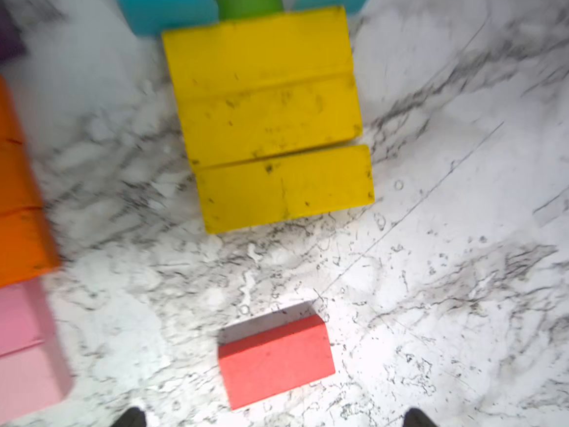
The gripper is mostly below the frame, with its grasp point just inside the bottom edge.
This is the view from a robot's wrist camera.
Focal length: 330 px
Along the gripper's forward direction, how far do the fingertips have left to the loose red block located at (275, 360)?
Close to 66 mm.
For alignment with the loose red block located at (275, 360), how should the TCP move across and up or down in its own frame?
Move the gripper 5 mm to the right and 45 mm down.
